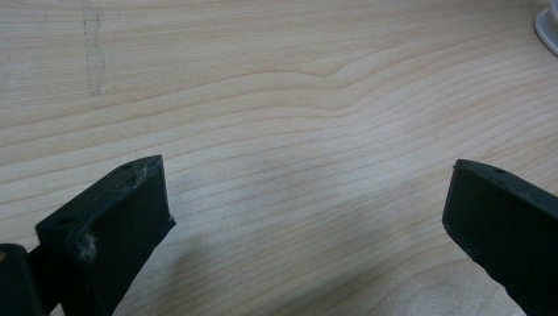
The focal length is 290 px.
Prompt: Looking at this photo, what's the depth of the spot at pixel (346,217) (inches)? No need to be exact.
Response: 5 in

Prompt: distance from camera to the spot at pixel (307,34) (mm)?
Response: 183 mm

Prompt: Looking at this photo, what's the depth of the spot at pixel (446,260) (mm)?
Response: 113 mm

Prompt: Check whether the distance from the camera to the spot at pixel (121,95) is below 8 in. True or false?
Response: true

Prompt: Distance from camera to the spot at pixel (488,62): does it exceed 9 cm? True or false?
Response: true

